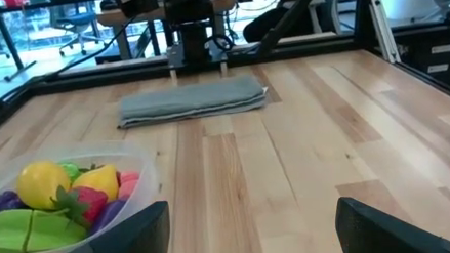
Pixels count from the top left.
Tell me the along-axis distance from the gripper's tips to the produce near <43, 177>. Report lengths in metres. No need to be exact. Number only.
0.17

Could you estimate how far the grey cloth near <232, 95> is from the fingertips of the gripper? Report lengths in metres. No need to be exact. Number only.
0.45

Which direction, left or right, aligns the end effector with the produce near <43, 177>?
left

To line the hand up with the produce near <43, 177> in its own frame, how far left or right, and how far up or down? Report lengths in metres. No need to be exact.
0.16 left and 0.06 down

